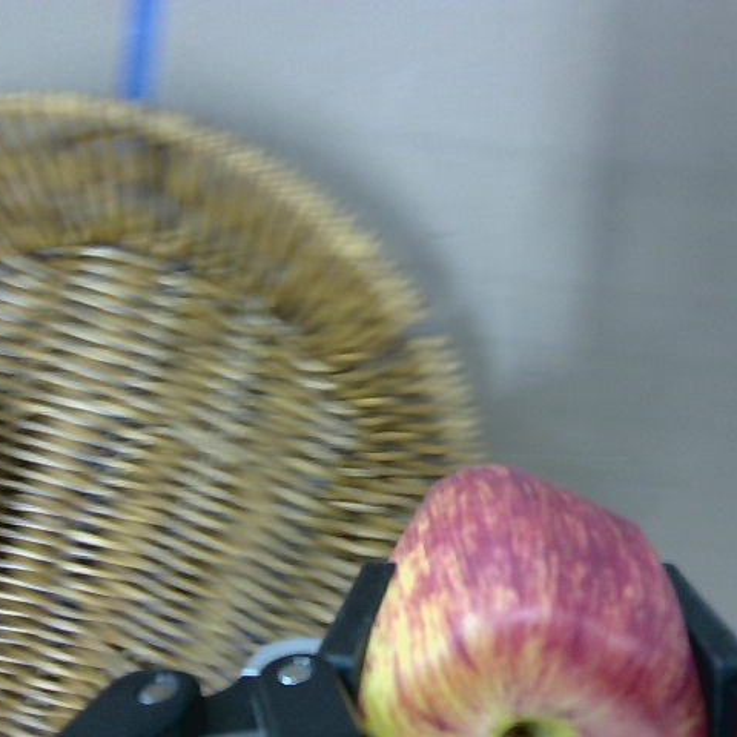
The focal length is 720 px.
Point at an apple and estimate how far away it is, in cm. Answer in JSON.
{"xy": [530, 618], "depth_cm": 11.6}
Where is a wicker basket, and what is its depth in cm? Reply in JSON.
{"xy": [209, 413], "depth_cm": 23.9}
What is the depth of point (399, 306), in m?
0.199
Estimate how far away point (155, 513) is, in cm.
24.2
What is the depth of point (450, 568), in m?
0.126
